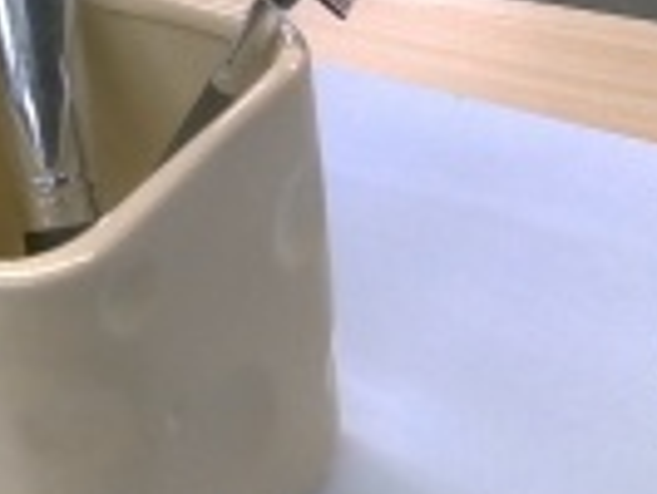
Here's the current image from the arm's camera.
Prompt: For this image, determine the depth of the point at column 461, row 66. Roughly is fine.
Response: It's roughly 41 centimeters from the lens.

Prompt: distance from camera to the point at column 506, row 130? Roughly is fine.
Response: It's about 35 centimeters away.

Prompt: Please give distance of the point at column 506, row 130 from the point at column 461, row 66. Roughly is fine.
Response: 8 centimeters

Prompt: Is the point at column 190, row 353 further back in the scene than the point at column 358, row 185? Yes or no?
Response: No.

